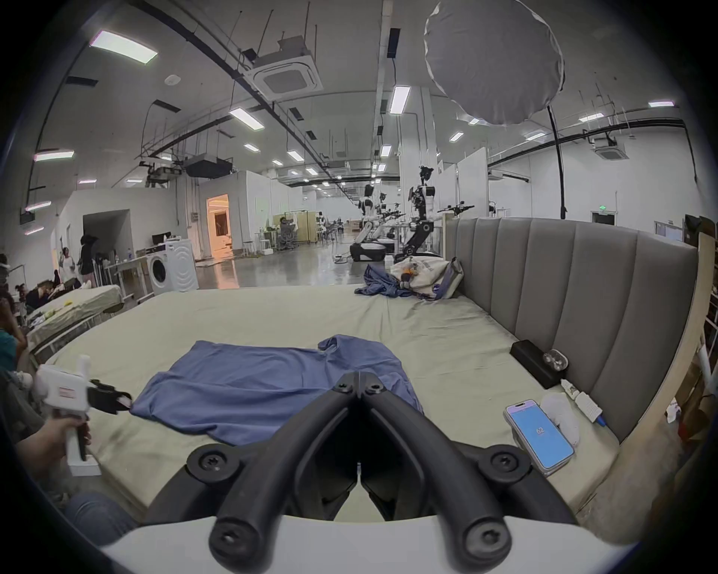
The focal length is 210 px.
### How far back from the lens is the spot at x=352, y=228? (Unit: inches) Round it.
The camera is 270 in from the spot at x=352, y=228.

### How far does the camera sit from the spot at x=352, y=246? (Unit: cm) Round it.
The camera is 432 cm from the spot at x=352, y=246.

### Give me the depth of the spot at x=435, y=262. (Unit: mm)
Depth: 969 mm.

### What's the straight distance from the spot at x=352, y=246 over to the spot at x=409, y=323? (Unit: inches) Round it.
The distance is about 148 in.

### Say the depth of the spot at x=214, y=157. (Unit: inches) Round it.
196 in or so.

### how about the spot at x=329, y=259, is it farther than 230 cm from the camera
yep

